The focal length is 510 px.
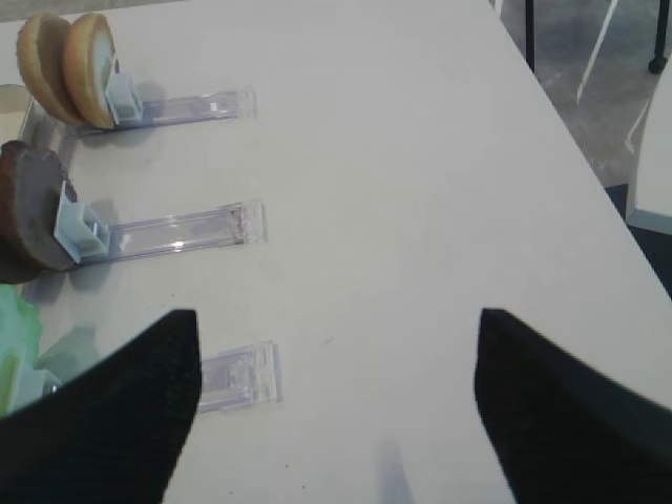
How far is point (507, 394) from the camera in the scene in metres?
0.103

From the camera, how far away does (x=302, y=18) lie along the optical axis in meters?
0.579

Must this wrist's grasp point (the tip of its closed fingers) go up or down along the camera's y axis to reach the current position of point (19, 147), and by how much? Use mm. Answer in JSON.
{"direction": "up", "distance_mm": 82}

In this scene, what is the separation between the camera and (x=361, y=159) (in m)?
0.440

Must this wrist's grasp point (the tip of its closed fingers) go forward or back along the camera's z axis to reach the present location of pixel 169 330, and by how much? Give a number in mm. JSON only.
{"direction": "back", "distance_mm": 18}

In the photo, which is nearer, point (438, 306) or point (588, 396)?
point (588, 396)

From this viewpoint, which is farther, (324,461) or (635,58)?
(635,58)

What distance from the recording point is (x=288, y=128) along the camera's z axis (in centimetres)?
46.8

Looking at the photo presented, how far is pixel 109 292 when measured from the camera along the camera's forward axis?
1.212 feet

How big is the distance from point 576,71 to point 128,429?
6.289ft

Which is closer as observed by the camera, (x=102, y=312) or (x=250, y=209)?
(x=102, y=312)

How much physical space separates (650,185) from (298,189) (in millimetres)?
333

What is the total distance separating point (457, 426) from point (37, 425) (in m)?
0.270

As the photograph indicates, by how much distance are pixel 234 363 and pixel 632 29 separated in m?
2.051

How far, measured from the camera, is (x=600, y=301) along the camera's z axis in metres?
0.348

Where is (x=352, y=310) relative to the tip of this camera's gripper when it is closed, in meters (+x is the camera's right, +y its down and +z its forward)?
(0.010, 0.026, 0.230)

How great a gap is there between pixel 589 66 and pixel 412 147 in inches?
62.22

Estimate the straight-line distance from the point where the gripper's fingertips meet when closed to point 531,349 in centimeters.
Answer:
4.5

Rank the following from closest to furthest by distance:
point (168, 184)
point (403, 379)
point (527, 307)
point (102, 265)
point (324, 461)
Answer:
point (324, 461) → point (403, 379) → point (527, 307) → point (102, 265) → point (168, 184)

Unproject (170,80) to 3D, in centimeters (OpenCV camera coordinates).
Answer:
(-16.9, -15.7, 51.8)

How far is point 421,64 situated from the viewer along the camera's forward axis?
517 mm

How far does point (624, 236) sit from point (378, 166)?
19.4 cm

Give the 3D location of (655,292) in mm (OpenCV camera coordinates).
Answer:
(215, 38, 350)

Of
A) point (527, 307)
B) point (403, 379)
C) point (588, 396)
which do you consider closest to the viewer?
point (588, 396)

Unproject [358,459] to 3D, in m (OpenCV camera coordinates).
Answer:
(0.011, 0.127, 0.294)

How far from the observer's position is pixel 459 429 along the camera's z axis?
0.301m

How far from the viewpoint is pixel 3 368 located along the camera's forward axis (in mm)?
281
